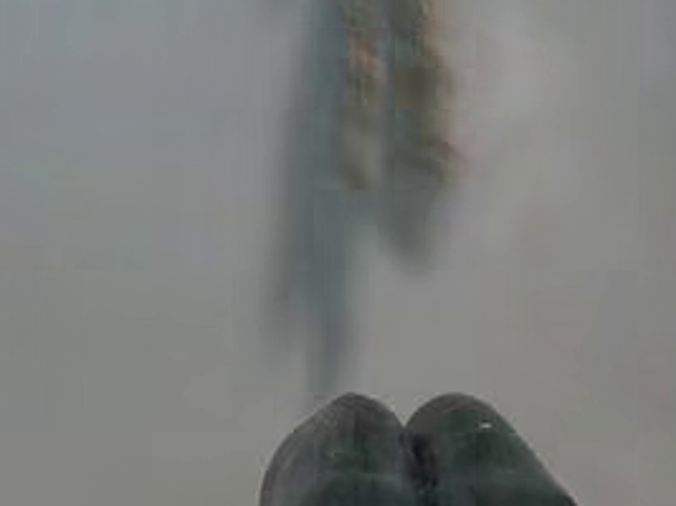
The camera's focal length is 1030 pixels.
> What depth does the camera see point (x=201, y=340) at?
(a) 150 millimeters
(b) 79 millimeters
a
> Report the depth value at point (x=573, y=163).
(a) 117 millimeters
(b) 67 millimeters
a
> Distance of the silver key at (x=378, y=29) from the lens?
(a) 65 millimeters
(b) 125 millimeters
b
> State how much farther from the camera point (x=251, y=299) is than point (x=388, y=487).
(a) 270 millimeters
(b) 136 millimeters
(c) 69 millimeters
c
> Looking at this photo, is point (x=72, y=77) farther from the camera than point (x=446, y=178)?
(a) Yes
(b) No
a
